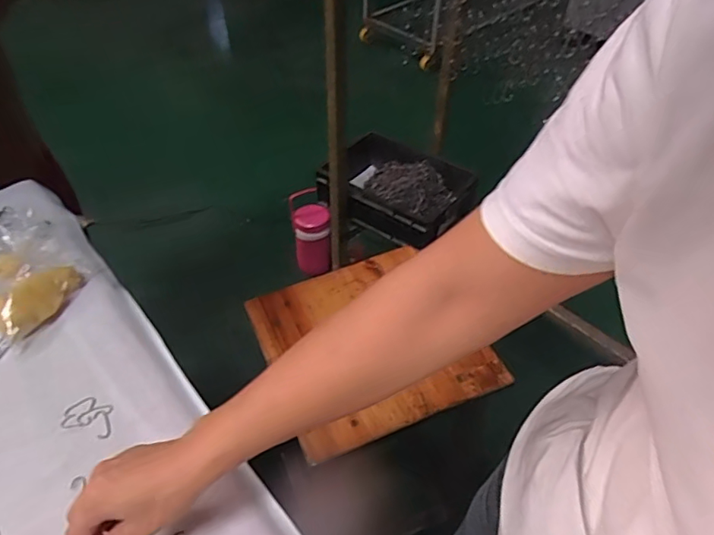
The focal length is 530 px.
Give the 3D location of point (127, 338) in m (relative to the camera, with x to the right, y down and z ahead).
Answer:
(-0.255, 0.079, 0.577)

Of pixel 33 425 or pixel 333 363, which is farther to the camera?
pixel 33 425

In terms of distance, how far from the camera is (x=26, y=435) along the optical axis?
19.61 inches

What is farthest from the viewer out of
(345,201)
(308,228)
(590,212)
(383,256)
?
(308,228)

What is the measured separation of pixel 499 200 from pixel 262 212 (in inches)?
64.36

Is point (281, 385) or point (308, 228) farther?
point (308, 228)

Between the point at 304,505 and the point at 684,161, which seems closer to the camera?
the point at 684,161

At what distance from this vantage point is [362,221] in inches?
51.83

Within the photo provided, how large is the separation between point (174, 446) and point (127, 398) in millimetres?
174

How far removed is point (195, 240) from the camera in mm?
1860

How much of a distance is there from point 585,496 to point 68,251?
61.7 cm

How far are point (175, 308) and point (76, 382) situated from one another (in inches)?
54.89

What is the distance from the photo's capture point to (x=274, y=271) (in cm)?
194.2

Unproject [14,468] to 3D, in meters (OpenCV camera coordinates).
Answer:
(-0.317, 0.186, 0.474)

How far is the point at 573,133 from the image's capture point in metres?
0.259

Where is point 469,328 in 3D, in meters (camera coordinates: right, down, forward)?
(0.074, 0.040, 0.353)

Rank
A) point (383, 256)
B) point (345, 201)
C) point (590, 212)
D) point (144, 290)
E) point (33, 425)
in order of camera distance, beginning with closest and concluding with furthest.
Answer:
point (590, 212)
point (33, 425)
point (383, 256)
point (345, 201)
point (144, 290)

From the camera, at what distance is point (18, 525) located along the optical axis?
1.446ft

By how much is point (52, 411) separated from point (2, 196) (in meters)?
0.393

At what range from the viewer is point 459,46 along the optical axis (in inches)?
37.55

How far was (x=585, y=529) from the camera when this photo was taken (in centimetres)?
33.9

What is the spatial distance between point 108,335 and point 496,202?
46.3 cm

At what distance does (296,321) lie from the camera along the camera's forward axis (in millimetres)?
808
